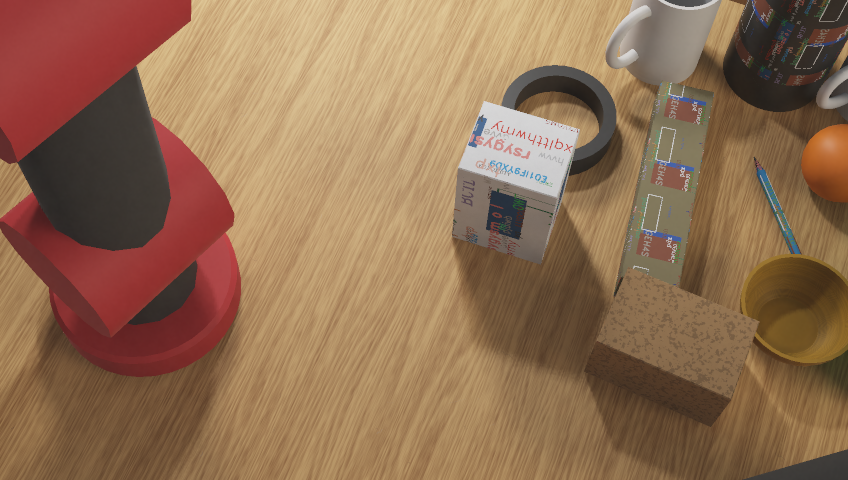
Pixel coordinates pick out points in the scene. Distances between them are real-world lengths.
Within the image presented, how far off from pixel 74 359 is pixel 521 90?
0.427m

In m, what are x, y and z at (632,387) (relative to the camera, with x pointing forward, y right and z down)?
(0.877, 0.159, 0.112)

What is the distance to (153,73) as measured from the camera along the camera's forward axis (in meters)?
1.014

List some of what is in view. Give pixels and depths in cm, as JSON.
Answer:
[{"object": "box", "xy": [667, 184], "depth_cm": 93.0}]

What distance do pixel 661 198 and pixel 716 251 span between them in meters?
0.068

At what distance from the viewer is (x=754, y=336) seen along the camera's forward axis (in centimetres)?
86.9

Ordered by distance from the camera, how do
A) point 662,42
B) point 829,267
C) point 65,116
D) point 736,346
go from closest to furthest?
point 65,116
point 736,346
point 829,267
point 662,42

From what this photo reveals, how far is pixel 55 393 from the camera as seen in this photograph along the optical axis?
0.877 m

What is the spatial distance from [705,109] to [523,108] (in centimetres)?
15.5

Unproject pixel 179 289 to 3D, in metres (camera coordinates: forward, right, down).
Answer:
(0.855, -0.182, 0.037)

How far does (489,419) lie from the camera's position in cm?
87.4

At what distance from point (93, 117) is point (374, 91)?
0.418 metres

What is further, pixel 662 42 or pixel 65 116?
pixel 662 42

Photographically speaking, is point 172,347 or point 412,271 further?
point 412,271

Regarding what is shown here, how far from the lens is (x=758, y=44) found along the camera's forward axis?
3.126 ft

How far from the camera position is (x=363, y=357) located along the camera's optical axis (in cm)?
89.5

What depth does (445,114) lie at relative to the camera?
1001 mm

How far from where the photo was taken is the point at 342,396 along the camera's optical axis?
0.880 meters
